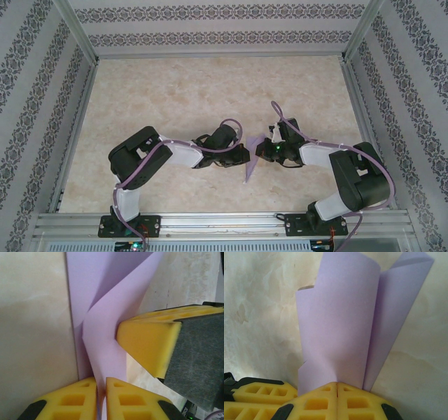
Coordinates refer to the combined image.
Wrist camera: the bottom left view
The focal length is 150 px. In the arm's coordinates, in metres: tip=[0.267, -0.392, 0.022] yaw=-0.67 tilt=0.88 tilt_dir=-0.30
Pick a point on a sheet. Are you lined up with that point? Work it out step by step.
Sheet: at (107, 323)
Spot straight below the gripper: (101, 384)
Error right in the image: about 0.010 m
Error up in the image: about 0.036 m
Image right, in the arm's axes = (cos(yaw), sin(yaw)) = (cos(-0.67), sin(-0.67)) = (0.784, -0.621)
Image up, in the arm's axes = (-sin(yaw), cos(yaw)) = (0.621, 0.784)
Move = error right * image right + error up * image up = 0.010 * (0.784, -0.621) + 0.036 * (0.621, 0.784) = (0.030, 0.022) m
Target = tip + move = (0.267, -0.392) + (0.030, 0.022) = (0.297, -0.370) m
Distance to move = sqrt(0.030^2 + 0.022^2) = 0.037 m
Lined up (within 0.02 m)? 0.037 >= 0.02, so no
